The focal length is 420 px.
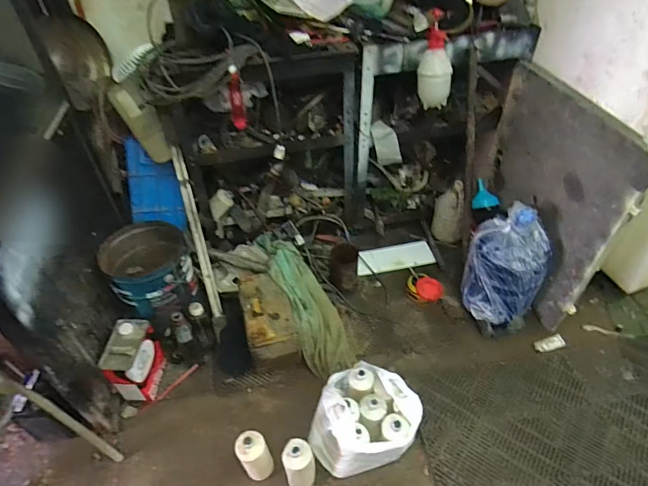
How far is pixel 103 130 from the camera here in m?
1.57

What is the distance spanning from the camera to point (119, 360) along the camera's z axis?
4.264 ft

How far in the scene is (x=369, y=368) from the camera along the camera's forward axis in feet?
4.38

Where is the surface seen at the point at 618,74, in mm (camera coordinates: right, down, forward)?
(851, -487, 1212)

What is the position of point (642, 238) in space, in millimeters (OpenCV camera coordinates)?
(1176, -17, 1547)

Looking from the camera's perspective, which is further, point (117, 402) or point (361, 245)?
point (361, 245)

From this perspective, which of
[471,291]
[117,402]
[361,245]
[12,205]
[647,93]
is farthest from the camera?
[361,245]

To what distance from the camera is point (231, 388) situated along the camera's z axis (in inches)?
58.19

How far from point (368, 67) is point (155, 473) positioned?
1.49m

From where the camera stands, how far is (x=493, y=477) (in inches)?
49.68

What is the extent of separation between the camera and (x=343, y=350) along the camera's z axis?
5.129ft

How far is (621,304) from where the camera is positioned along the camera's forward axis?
166.4 cm

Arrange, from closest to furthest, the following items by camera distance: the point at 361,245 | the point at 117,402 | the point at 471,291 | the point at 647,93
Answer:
1. the point at 647,93
2. the point at 117,402
3. the point at 471,291
4. the point at 361,245

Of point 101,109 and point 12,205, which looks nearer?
point 12,205

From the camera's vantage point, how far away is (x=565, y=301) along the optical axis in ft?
4.85

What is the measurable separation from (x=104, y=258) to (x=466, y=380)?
1342 millimetres

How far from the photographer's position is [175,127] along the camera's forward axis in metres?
1.54

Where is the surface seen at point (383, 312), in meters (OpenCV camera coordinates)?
(0.243, 0.286, 1.724)

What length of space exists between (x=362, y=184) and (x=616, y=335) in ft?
3.75

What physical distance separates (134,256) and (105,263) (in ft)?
0.39

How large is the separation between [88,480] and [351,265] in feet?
3.73

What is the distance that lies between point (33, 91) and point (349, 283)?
1.34 meters

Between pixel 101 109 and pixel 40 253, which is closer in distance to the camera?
pixel 40 253
